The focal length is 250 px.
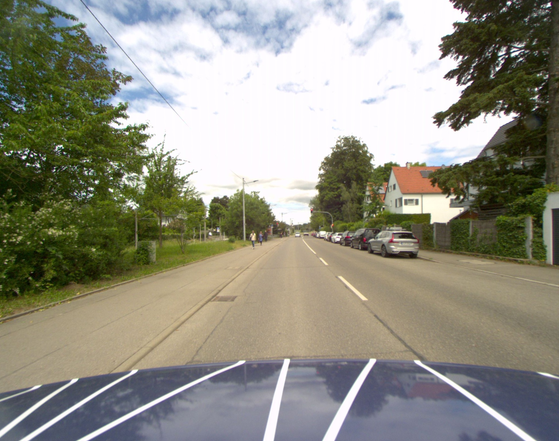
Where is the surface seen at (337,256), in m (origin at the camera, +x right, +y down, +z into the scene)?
(3.99, 2.51, 17.08)

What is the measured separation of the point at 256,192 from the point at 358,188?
25032 mm

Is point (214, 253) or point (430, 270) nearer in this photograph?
point (430, 270)

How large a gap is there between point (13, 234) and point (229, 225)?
34287mm

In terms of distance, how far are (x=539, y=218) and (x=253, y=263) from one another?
43.1 feet

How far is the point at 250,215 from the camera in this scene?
3541cm

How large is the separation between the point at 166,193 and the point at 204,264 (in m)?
7.75

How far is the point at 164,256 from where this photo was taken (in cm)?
1596

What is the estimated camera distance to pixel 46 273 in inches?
245

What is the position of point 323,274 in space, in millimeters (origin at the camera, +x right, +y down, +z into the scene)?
(1776, 2139, 9854)

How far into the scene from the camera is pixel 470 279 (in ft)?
30.4

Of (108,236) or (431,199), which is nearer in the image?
(108,236)

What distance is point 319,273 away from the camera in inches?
407

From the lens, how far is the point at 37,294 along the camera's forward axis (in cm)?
635

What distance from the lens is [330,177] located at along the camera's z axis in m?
62.7

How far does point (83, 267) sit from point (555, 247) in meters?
17.3

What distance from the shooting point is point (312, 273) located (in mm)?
10267

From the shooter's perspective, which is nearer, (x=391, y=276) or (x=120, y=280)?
(x=120, y=280)

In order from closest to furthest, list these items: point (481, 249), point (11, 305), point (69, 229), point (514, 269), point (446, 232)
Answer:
point (11, 305) < point (69, 229) < point (514, 269) < point (481, 249) < point (446, 232)

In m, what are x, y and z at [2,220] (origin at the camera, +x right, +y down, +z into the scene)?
(-6.16, 0.01, 5.88)

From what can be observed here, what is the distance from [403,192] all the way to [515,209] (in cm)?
2626

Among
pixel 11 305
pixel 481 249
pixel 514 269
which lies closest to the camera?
pixel 11 305

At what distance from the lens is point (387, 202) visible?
43629 mm
